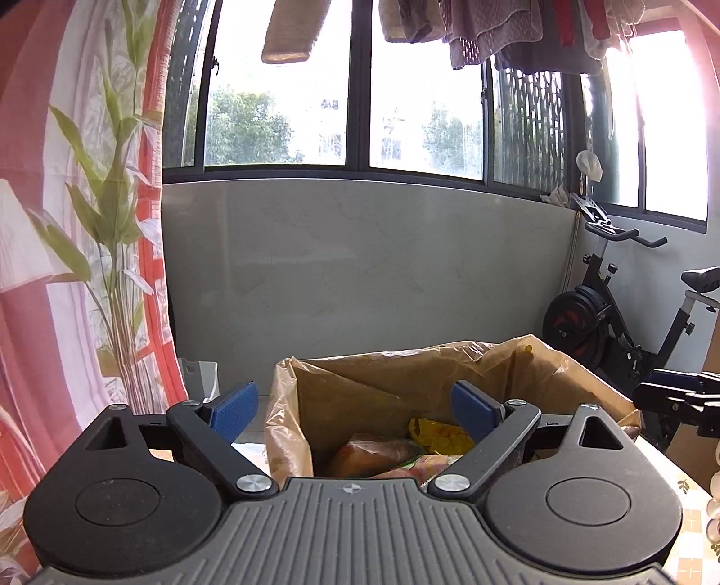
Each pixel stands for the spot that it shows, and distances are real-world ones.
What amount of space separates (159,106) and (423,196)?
3.877 ft

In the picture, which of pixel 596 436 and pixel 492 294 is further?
pixel 492 294

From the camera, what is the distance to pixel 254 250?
1355mm

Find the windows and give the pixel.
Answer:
(288, 103)

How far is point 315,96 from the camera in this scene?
1.35m

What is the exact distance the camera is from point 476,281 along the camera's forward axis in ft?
5.43

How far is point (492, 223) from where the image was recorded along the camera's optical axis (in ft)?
5.20

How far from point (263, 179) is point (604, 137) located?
80.50 inches

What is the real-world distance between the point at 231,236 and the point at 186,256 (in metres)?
0.21

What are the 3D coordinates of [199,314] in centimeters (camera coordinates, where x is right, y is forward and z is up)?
(-67.1, 137.3, -4.3)

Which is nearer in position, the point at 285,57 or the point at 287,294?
the point at 285,57

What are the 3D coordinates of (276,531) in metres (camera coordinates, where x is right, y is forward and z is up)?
(-0.013, 0.047, -0.039)

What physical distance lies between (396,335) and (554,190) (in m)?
1.31

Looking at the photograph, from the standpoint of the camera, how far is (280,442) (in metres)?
0.20

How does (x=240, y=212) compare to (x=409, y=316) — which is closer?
(x=240, y=212)

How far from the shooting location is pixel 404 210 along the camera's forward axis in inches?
57.38

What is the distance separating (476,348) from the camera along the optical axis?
0.37 m

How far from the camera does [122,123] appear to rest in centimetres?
41.0
